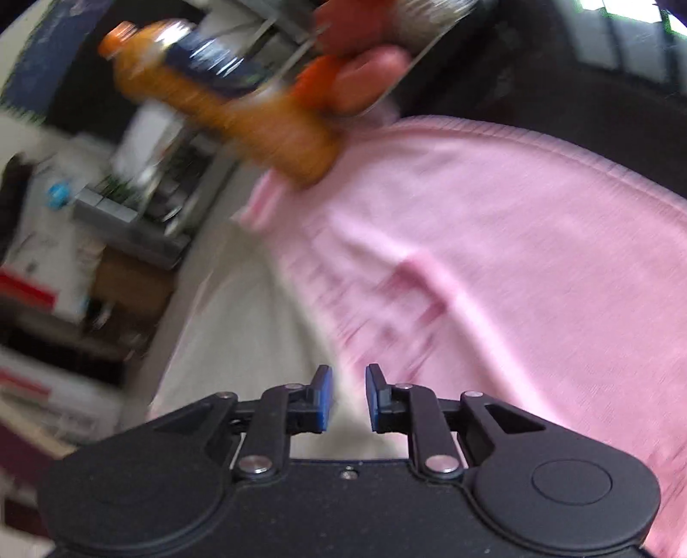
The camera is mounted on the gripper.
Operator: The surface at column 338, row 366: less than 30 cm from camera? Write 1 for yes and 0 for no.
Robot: 1
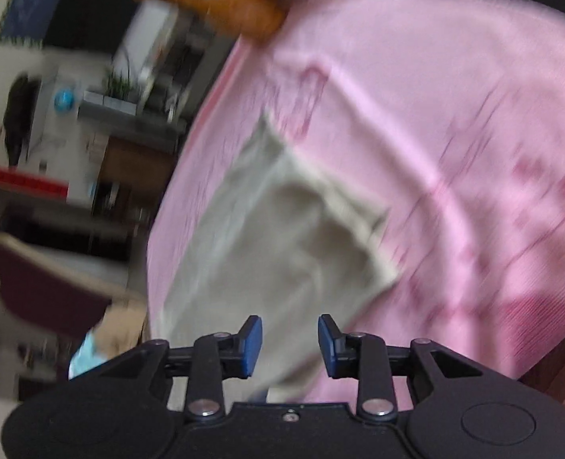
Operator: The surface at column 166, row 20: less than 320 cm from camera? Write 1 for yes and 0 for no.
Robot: 1
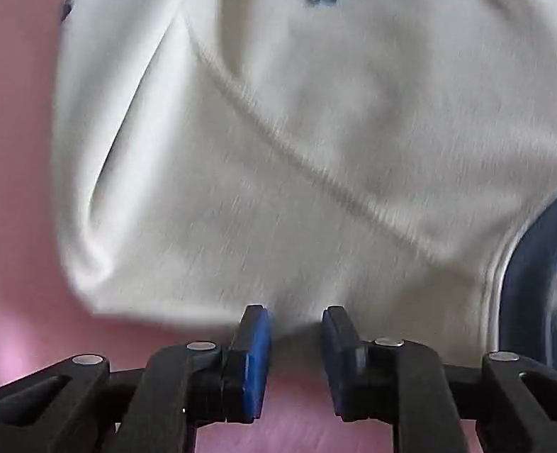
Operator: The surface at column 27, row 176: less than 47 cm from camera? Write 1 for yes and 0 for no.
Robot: 1
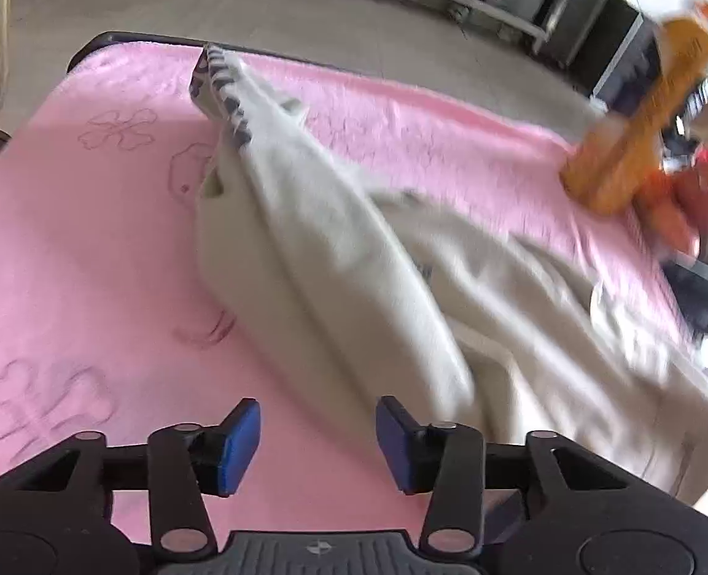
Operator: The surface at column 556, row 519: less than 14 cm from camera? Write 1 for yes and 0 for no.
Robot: 1
